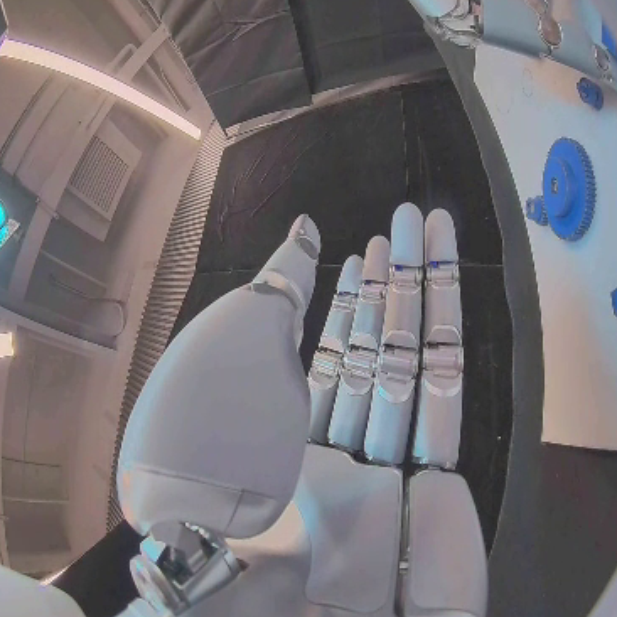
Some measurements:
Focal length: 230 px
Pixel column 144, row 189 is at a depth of 1721 mm.
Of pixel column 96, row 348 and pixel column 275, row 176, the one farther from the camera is pixel column 96, row 348.
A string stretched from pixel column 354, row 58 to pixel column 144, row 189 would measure 1983 mm.
